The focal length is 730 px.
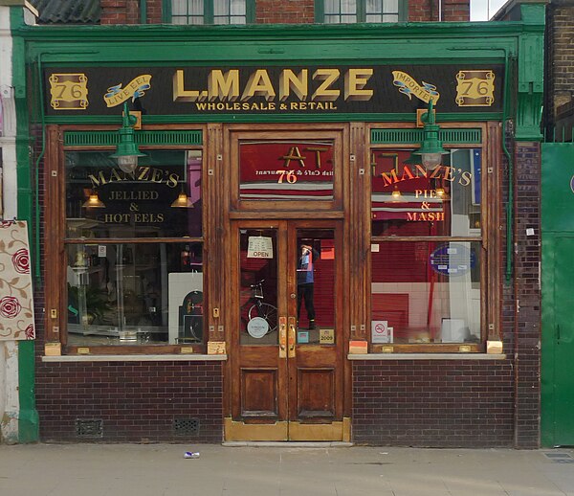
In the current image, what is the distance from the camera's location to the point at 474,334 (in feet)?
27.7

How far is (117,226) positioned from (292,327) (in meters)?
2.36

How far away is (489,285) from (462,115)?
197 cm

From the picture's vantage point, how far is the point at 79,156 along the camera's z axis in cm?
845

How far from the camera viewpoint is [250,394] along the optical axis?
8414 millimetres

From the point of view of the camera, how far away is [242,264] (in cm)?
850

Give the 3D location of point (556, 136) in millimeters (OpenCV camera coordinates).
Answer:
(3533, -1462, 9547)

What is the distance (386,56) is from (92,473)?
18.0ft

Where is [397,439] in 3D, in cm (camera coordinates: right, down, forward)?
(126, 218, 830)

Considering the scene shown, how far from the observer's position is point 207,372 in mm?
8328

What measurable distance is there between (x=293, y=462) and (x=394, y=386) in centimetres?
146

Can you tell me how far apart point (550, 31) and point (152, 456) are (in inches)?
285

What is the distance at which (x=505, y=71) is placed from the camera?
26.8ft

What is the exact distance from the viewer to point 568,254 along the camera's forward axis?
8.30 metres

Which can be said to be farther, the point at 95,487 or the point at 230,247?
the point at 230,247

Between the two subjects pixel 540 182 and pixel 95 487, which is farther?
pixel 540 182

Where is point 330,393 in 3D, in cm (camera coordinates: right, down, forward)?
(50, 168, 841)

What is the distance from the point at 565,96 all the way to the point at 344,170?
3.33m

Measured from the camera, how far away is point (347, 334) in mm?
8375

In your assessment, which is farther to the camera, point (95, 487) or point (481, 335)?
point (481, 335)

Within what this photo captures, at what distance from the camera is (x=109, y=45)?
27.0 feet
